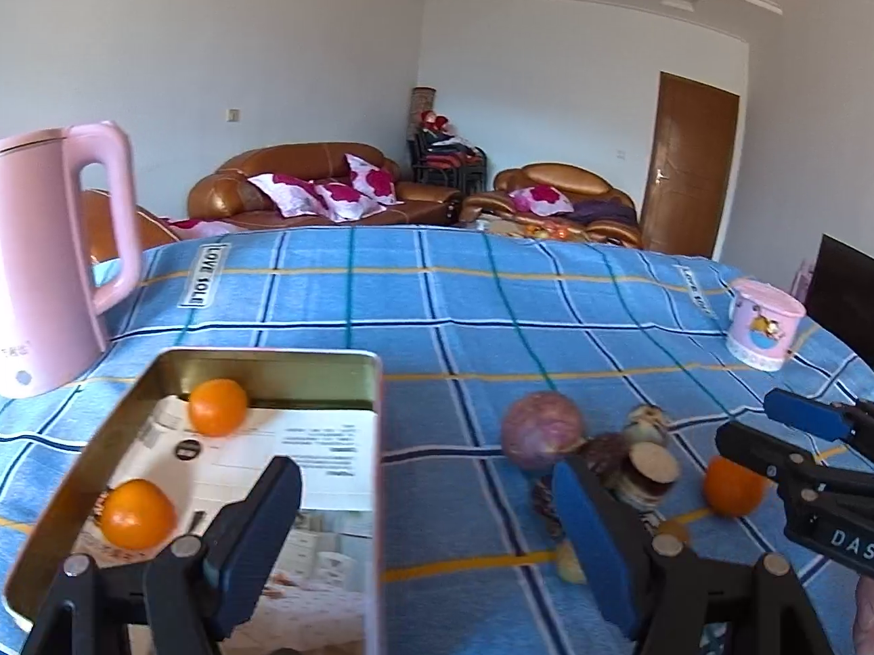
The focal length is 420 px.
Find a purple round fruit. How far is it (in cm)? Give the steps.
Pixel: (544, 424)
Edge pixels: (504, 453), (575, 406)
Size in pixels = sqrt((575 - 504)^2 + (453 - 406)^2) = 85 px
Physical size ≈ 4.7 cm
Depth = focal length * physical size / size in pixels = 420 * 4.7 / 85 = 23.2 cm
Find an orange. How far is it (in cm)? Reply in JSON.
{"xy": [217, 403], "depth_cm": 22.3}
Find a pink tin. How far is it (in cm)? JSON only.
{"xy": [766, 317], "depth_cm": 34.7}
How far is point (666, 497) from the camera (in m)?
0.213
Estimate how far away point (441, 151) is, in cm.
363.8
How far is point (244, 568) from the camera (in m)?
0.071
